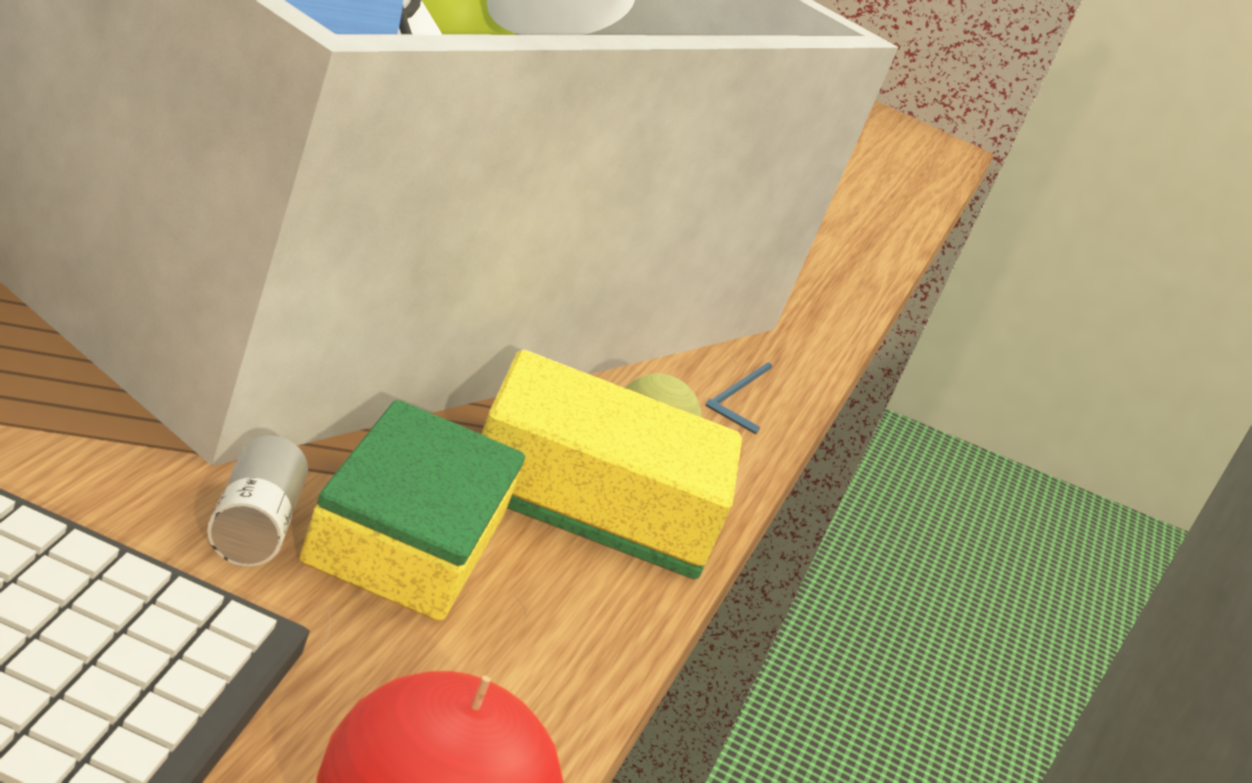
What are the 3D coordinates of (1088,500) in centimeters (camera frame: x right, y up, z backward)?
(87.9, -20.7, -335.7)

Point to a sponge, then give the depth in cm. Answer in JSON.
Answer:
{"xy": [615, 464], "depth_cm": 70.0}

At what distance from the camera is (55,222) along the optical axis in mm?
702

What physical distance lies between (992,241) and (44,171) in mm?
2697

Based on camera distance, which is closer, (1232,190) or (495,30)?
(495,30)

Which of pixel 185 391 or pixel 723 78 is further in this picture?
pixel 723 78

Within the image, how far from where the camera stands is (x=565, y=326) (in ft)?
2.653

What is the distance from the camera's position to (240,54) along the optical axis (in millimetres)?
622

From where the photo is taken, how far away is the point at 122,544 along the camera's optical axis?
1.913 feet

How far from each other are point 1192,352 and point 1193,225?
0.246 meters

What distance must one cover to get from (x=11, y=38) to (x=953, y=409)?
2821 millimetres

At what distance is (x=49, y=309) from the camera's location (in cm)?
71.3

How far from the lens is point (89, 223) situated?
0.689 metres

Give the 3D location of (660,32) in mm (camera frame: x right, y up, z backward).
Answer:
(19, 199, -980)

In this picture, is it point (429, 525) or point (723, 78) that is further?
point (723, 78)

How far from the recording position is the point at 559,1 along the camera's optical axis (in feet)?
2.874

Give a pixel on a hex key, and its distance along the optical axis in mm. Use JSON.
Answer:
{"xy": [731, 391], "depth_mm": 881}

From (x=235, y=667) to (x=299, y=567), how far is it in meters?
0.090

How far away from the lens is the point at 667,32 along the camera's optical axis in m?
0.977
